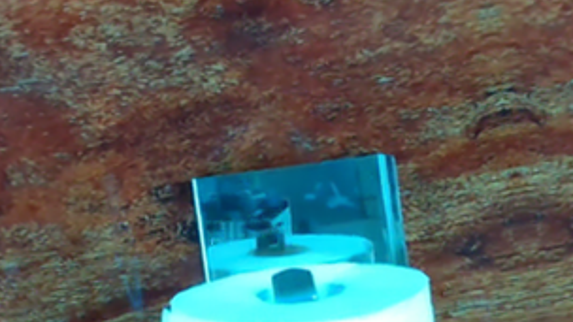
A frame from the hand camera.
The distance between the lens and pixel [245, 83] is 0.428 m.
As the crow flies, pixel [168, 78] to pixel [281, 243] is 0.101 m.
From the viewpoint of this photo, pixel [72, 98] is 0.424 m away.
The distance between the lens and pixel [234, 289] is 0.382 m.
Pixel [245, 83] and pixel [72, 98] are 0.087 m apart.
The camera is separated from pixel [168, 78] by 0.427 m.
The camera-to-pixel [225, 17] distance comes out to 0.425 m.
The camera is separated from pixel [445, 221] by 0.435 m.
